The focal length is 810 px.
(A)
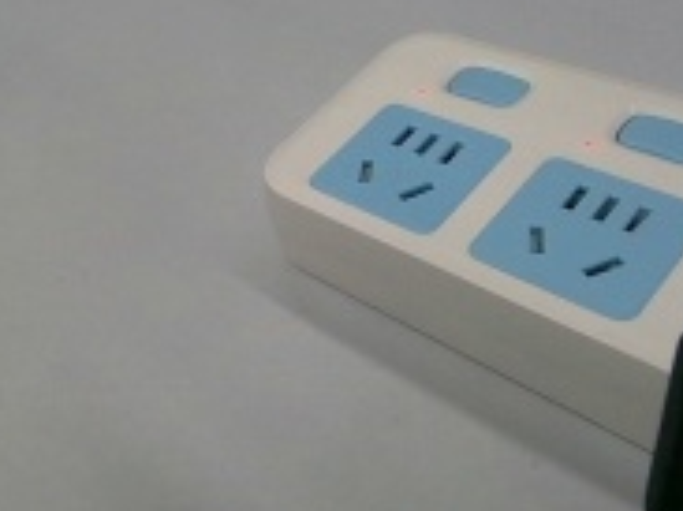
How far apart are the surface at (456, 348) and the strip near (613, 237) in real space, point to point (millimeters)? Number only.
40
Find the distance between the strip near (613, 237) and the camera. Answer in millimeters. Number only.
173
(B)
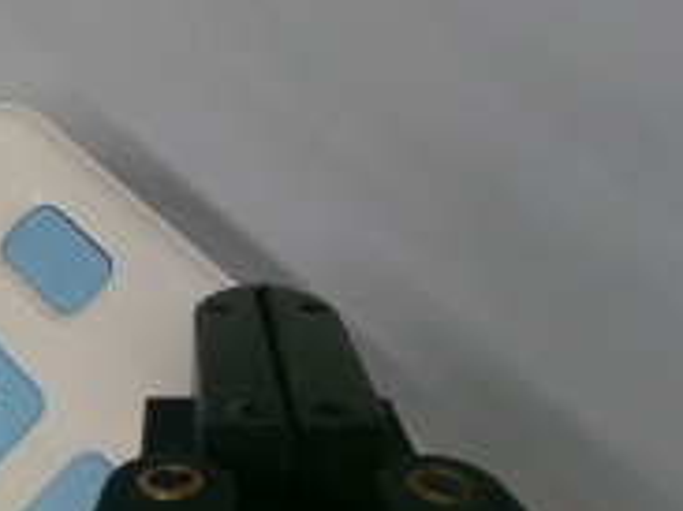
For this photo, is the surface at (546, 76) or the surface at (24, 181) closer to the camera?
surface at (24, 181)
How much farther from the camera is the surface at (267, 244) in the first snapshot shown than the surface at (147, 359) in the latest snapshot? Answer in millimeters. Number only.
111
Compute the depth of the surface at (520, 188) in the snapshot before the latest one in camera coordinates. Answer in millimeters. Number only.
185
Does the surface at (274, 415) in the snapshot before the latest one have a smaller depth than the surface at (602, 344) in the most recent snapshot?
no
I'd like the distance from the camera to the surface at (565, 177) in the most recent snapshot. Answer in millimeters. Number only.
151
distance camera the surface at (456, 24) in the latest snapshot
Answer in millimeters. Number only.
162
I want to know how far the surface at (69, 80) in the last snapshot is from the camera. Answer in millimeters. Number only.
162
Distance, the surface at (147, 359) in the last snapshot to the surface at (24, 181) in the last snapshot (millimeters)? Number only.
37
